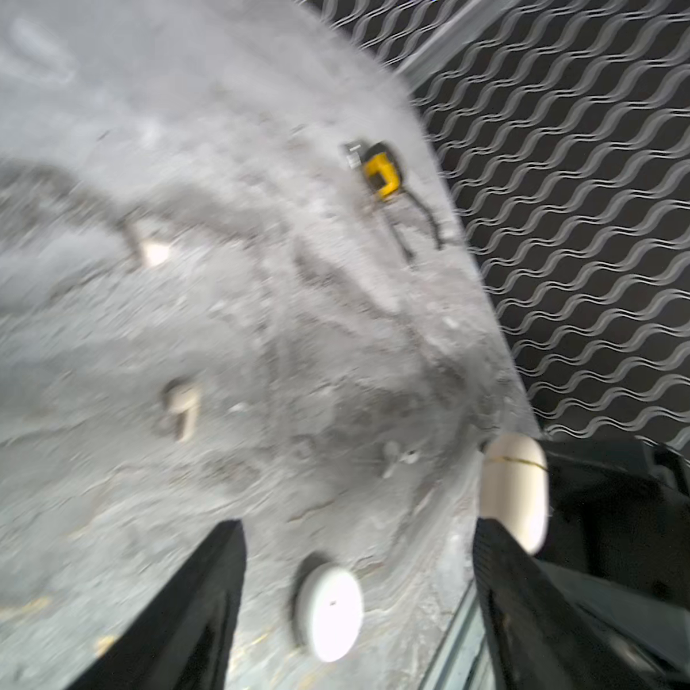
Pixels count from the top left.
[request] What's the remaining forward stroke to the held cream case at pixel x=517, y=496?
[reply] 0.042m along the approach axis.
[request] In this picture, the held cream case at pixel x=517, y=496 is left of the gripper or right?
[reply] Easy: right.
